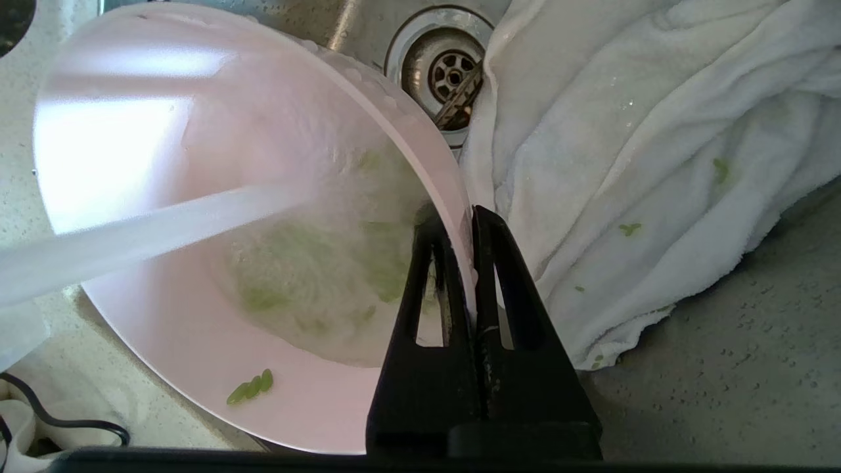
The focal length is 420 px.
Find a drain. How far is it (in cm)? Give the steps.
Pixel: (436, 50)
Edge pixels: (404, 24), (467, 76)
Size in pixels = √((467 - 404)² + (76 - 24)²) = 82 px
Real size ≈ 7.2 cm
Distance = focal length · real size / size in pixels = 420 · 7.2 / 82 = 36.9 cm
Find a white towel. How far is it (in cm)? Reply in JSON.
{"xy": [655, 135], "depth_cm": 28.7}
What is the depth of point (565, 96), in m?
0.308
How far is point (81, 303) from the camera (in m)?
0.347
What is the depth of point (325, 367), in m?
0.205
